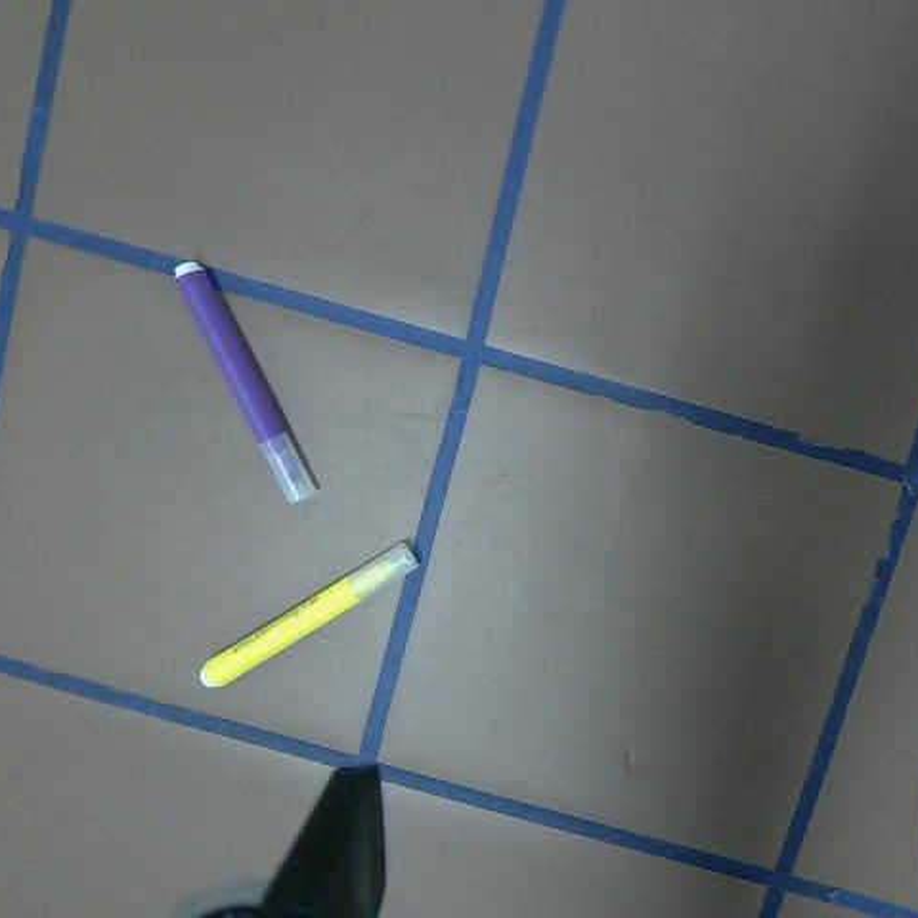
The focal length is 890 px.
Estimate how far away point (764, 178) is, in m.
0.447
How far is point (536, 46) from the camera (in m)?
0.441
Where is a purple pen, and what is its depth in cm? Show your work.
Location: (205, 301)
Edge pixels: (186, 263), (305, 496)
Span in the image = sqrt((305 - 186)**2 + (496 - 263)**2) = 262 px
Physical span ~ 13.2 cm
Distance from the camera = focal length * physical span / span in the image = 890 * 13.2 / 262 = 44.8 cm
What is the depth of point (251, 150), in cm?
45.0
